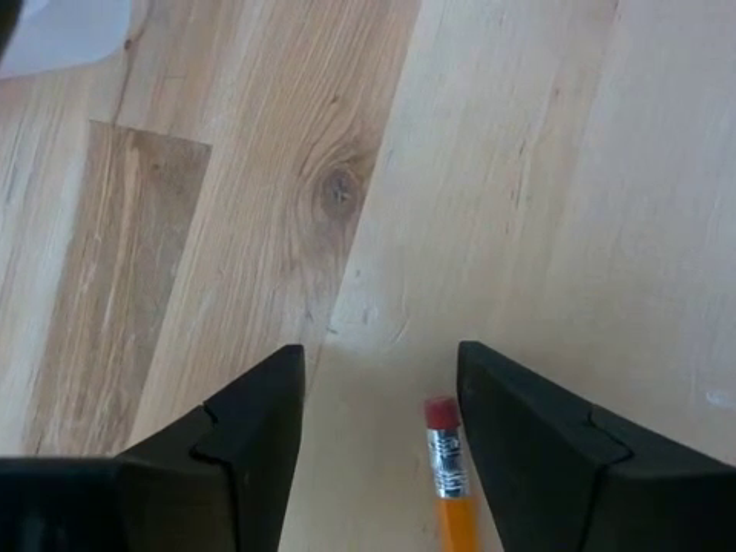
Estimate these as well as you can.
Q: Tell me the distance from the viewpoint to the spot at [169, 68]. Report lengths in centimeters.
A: 13 centimeters
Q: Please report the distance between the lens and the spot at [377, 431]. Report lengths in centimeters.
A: 11 centimeters
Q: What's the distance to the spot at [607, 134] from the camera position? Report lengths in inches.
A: 4 inches
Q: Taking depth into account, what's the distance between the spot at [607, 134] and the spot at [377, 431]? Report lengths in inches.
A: 3 inches
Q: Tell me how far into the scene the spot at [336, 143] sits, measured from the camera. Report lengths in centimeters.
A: 12 centimeters
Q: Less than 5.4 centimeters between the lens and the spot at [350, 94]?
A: nope
